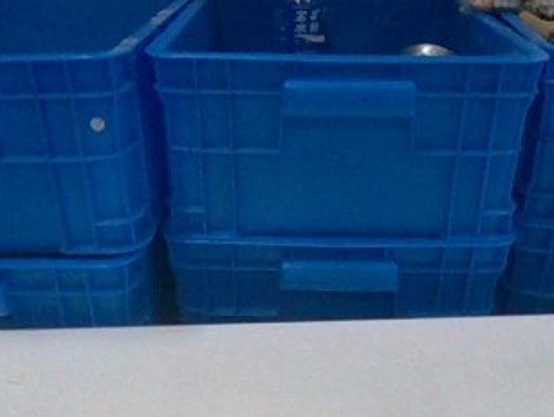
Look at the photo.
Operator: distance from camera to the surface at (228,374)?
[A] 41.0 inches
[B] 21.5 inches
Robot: [B]
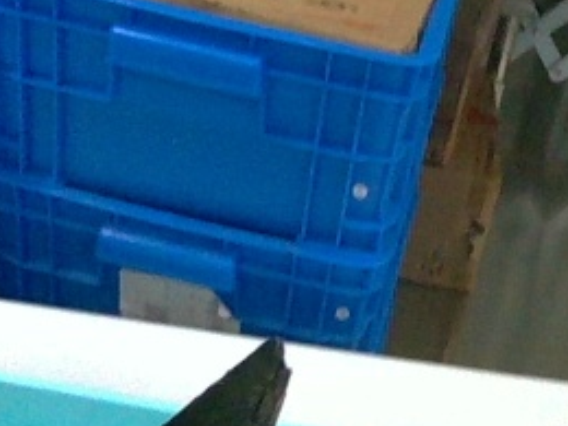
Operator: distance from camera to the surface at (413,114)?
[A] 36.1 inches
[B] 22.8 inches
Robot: [B]
